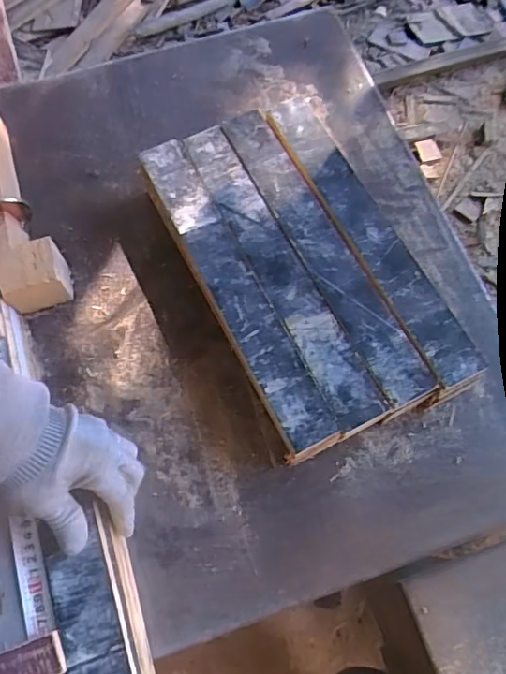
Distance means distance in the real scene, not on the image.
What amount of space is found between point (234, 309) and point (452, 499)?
0.933ft

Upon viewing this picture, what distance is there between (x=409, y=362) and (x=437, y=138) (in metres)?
0.401

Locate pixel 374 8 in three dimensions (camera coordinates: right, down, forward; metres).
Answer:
(0.377, -1.021, 1.659)

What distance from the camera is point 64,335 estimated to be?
594 millimetres

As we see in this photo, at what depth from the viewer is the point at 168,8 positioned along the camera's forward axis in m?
1.671

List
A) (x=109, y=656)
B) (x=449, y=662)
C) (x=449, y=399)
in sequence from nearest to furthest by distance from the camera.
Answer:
(x=109, y=656) → (x=449, y=662) → (x=449, y=399)

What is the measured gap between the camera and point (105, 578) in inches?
17.71

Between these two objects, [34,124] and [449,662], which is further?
[34,124]

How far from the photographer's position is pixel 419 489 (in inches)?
20.82

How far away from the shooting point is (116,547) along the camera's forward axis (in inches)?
19.24

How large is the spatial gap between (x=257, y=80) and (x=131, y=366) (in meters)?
0.427

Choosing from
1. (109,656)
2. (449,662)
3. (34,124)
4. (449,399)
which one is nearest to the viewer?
(109,656)

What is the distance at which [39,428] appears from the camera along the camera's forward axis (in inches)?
16.28

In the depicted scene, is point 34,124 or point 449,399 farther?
point 34,124

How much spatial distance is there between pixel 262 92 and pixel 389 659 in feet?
2.395

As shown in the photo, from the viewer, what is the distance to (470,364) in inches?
19.86

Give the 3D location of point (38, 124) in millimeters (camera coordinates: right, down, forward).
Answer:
(-282, -281, 703)

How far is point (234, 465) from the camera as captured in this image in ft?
1.775

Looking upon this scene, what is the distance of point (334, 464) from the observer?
0.539 m

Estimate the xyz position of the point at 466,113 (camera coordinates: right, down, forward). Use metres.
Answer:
(0.306, -0.321, 0.766)

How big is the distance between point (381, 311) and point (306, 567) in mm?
256

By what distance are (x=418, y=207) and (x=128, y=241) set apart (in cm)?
35.0

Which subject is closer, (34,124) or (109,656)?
(109,656)
